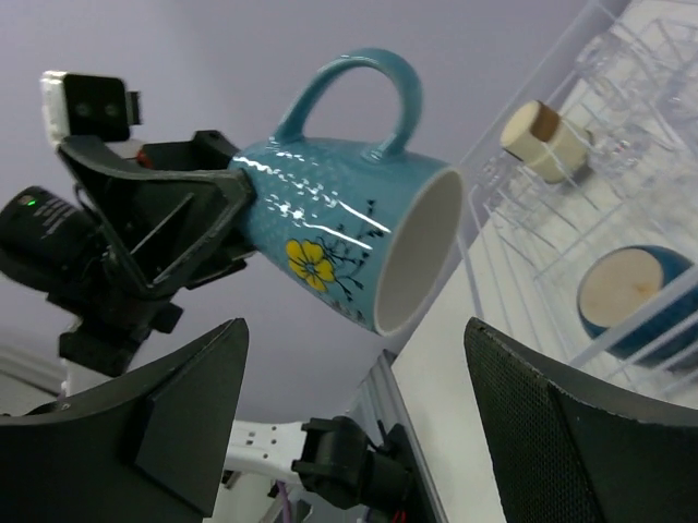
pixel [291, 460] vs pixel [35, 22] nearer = Pixel [291, 460]
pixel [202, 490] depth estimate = 105 mm
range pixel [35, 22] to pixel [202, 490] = 728 mm
